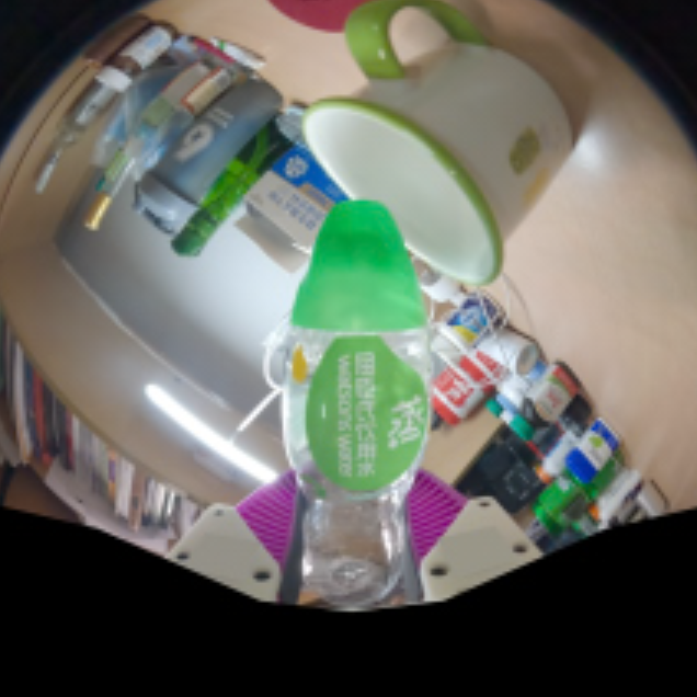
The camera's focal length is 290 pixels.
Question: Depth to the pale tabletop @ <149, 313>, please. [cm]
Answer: 54.5 centimetres

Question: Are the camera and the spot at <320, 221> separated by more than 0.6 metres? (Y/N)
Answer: N

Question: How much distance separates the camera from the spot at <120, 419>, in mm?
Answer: 279 millimetres

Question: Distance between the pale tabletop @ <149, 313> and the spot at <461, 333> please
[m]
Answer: 0.642 metres

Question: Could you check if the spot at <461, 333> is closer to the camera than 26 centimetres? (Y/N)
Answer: N

